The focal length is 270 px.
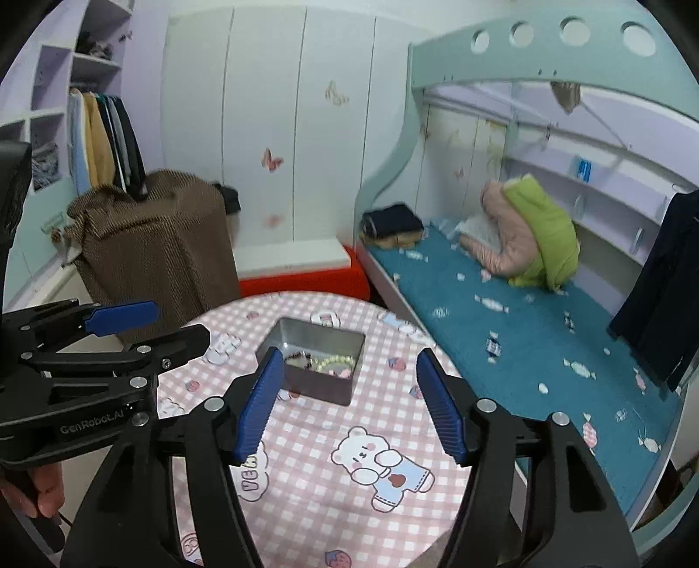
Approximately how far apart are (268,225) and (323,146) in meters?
0.551

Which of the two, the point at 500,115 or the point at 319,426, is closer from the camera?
the point at 319,426

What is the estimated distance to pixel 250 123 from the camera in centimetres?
116.3

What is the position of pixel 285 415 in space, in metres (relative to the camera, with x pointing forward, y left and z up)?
(0.342, 0.089, -0.185)

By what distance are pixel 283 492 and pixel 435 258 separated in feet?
4.349

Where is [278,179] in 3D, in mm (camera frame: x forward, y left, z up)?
(1374, 385, 574)

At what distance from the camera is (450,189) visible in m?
1.675

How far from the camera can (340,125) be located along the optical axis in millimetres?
1297

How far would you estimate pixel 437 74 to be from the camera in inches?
38.16

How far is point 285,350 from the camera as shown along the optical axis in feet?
1.471

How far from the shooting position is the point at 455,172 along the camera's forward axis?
161.5 centimetres

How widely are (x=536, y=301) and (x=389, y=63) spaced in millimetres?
1507

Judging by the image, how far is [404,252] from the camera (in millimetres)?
1413

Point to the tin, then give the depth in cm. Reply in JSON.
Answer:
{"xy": [316, 387], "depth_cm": 35.3}

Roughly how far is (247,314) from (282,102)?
119.5 cm

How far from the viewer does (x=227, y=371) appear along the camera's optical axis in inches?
15.70

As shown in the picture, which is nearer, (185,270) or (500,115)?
(185,270)

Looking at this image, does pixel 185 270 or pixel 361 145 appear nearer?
pixel 185 270
